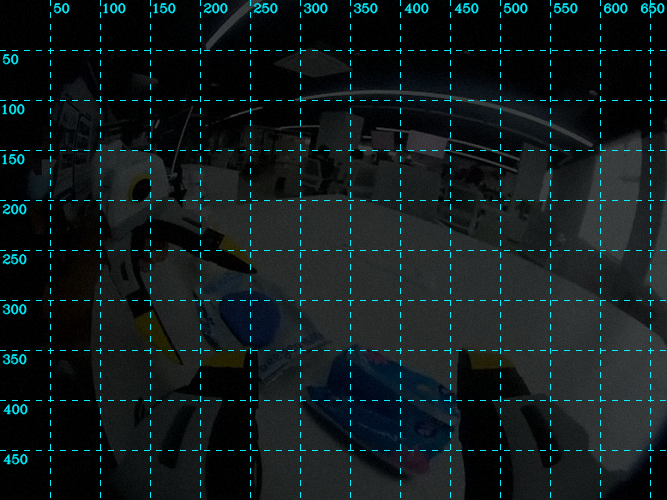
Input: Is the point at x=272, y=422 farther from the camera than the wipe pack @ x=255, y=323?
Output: no
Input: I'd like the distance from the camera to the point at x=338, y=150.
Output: 194.2 inches
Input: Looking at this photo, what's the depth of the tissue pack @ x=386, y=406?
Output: 6.0 inches
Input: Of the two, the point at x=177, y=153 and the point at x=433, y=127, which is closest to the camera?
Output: the point at x=177, y=153
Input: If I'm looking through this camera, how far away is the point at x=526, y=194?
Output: 149.8 inches
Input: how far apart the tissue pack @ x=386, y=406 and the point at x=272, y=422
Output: 4.3 inches
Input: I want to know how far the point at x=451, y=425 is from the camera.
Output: 5.0 inches
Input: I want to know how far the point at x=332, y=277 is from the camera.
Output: 16.6 inches
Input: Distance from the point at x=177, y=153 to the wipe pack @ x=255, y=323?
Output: 27.4 inches
